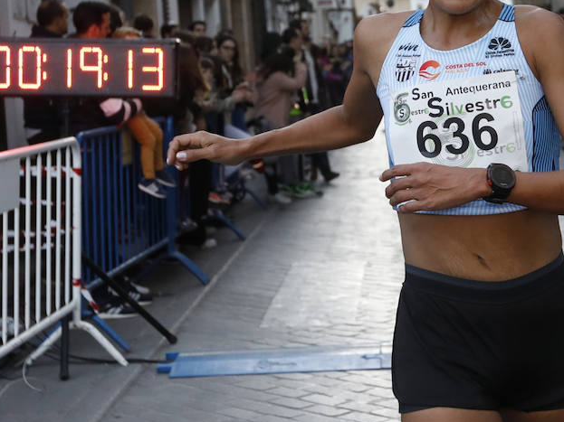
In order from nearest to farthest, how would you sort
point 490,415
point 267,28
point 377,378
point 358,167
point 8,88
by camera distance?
point 490,415, point 377,378, point 8,88, point 358,167, point 267,28

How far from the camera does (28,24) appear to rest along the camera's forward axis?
14308 millimetres

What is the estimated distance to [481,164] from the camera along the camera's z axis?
9.85 ft

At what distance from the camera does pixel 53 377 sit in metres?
7.55

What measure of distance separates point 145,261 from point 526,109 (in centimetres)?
830

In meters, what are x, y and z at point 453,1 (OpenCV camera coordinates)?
(0.37, -0.45, 3.00)

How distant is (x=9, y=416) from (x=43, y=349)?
1063 millimetres

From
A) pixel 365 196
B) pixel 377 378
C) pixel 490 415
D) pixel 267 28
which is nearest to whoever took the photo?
pixel 490 415

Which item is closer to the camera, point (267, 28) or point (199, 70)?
point (199, 70)

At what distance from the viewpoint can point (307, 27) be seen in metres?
20.2

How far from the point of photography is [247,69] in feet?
118

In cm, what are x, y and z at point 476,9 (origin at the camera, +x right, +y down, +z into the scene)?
(43, -44, 308)

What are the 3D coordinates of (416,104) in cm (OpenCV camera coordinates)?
(29, -23, 306)

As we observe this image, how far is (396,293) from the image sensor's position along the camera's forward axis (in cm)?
993

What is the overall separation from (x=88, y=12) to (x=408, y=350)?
7609 millimetres

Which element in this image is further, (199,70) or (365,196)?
(365,196)

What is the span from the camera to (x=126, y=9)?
19.1m

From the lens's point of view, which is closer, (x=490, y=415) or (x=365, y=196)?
(x=490, y=415)

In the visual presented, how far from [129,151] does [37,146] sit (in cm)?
299

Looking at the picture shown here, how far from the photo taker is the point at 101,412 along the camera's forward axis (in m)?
6.67

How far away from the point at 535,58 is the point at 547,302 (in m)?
0.53

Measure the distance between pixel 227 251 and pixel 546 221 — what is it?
9.72 m

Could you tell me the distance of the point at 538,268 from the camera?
3.06m
